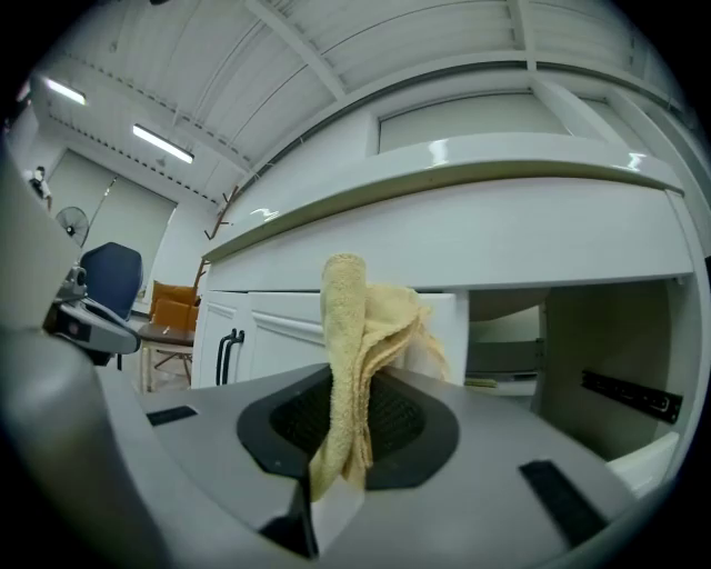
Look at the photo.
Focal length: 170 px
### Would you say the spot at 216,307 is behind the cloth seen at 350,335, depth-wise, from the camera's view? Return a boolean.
true

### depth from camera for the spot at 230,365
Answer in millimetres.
234

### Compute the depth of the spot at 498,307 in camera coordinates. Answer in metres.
0.101

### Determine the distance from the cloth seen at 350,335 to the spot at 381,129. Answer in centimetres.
186.9

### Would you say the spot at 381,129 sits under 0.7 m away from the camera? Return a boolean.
false

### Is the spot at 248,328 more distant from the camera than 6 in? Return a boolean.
true

